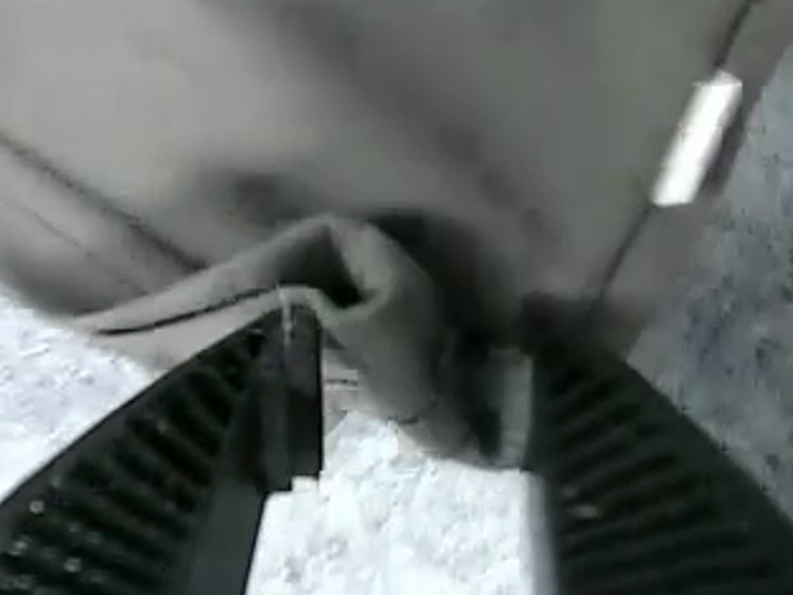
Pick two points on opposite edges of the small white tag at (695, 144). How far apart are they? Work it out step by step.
True size: about 1.9 cm
Edges: (665, 206), (731, 74)
Size in the image = sqrt((731 - 665)^2 + (206 - 74)^2) = 148 px
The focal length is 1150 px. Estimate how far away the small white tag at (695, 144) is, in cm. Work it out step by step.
Distance = focal length * true size / size in the image = 1150 * 1.9 / 148 = 14.8 cm
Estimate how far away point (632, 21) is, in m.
0.147
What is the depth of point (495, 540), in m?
0.175
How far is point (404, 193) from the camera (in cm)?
15.2
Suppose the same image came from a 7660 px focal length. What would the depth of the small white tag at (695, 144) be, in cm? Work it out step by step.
Distance = focal length * true size / size in the image = 7660 * 1.9 / 148 = 98.3 cm
